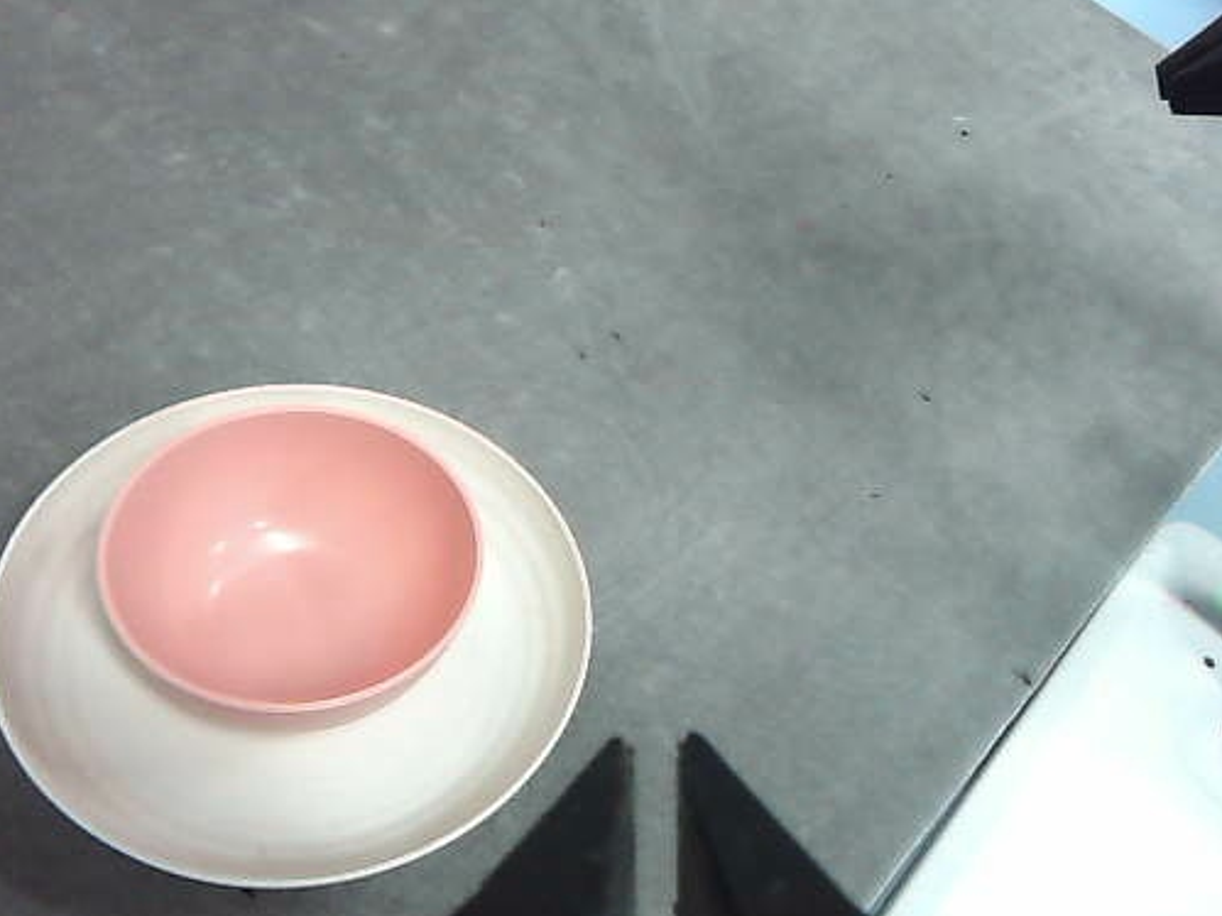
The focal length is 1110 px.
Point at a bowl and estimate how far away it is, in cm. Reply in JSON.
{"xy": [292, 549], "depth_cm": 41.9}
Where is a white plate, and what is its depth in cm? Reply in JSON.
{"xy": [228, 797], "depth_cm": 34.1}
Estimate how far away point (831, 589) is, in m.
0.486
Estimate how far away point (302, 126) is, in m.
0.578
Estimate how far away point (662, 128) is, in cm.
65.6
